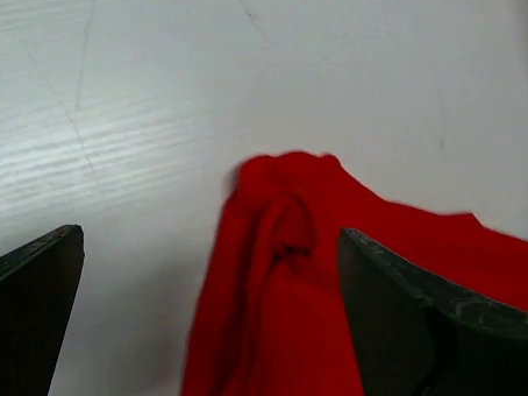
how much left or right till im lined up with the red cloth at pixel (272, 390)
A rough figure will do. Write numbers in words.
Right by thirty-one millimetres.
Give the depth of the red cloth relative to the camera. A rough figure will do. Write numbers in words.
Two hundred thirty-four millimetres.
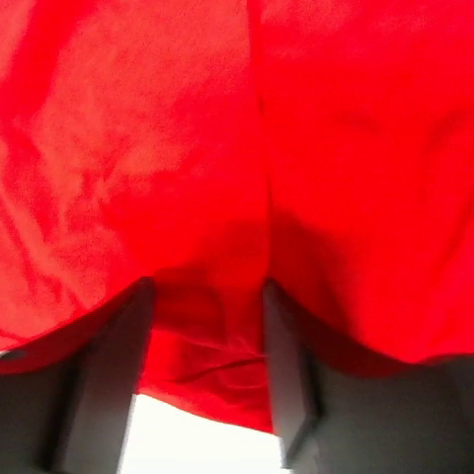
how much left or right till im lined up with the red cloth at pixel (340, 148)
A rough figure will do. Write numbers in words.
Right by forty-five millimetres.
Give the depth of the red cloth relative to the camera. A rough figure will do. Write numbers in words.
One hundred twenty-eight millimetres.
